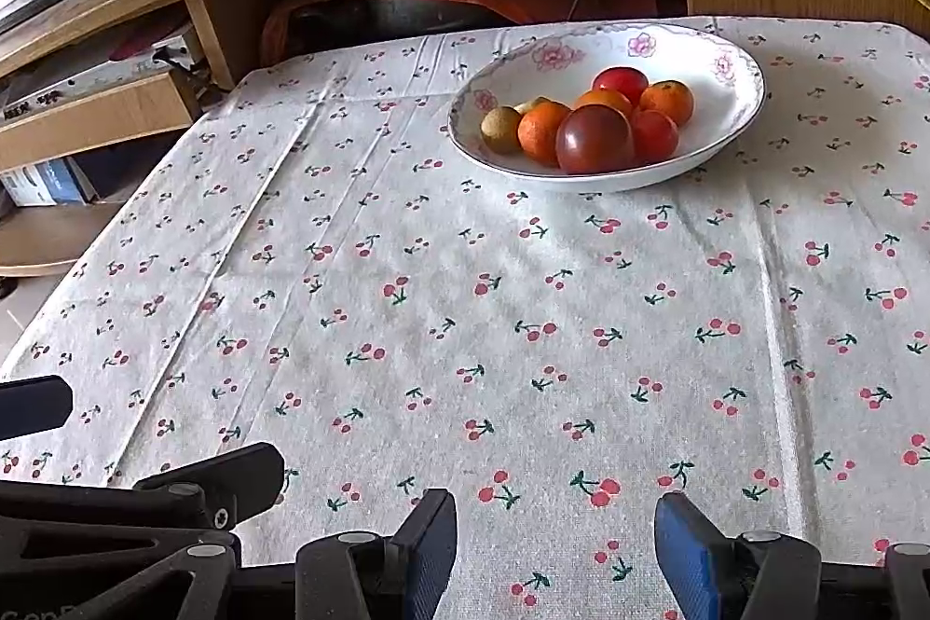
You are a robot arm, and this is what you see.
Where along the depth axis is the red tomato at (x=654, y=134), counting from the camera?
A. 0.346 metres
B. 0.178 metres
A
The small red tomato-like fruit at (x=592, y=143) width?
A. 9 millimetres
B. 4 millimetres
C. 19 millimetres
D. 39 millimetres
D
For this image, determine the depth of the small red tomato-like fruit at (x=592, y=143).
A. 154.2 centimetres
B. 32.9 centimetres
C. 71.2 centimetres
B
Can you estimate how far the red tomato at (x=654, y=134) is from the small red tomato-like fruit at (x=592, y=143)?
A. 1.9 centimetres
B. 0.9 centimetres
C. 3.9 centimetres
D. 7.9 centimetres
C
